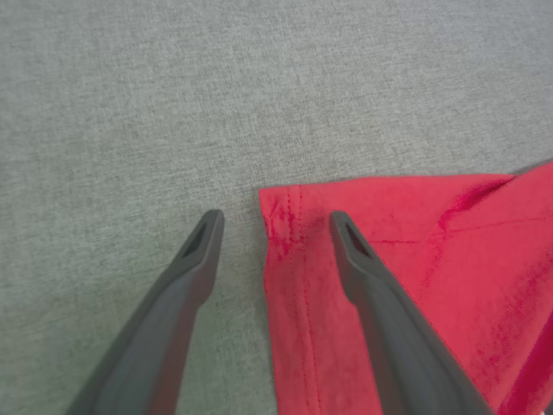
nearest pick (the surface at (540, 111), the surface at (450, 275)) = surface at (450, 275)
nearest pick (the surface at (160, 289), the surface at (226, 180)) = surface at (160, 289)
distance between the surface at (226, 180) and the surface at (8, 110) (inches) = 3.7
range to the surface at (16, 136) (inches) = 4.5
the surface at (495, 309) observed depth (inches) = 5.2
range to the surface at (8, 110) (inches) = 4.6
